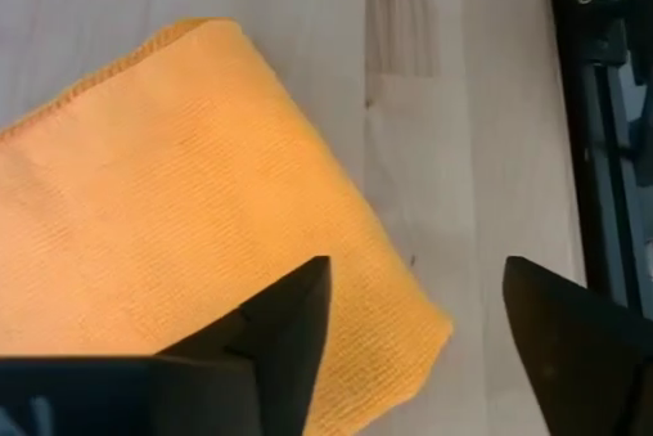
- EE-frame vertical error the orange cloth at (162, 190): 0.8 centimeters up
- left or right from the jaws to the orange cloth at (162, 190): left
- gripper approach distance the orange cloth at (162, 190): 5.3 centimeters
